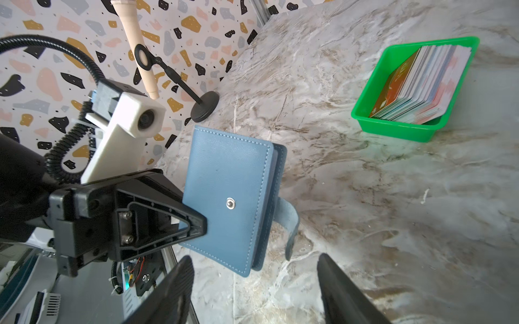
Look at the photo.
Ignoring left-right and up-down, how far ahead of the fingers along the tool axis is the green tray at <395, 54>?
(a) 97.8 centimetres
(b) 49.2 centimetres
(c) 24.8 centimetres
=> (c) 24.8 centimetres
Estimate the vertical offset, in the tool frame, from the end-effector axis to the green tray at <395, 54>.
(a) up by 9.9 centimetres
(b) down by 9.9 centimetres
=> (a) up by 9.9 centimetres
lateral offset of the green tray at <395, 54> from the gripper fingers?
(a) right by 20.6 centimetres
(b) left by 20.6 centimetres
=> (a) right by 20.6 centimetres
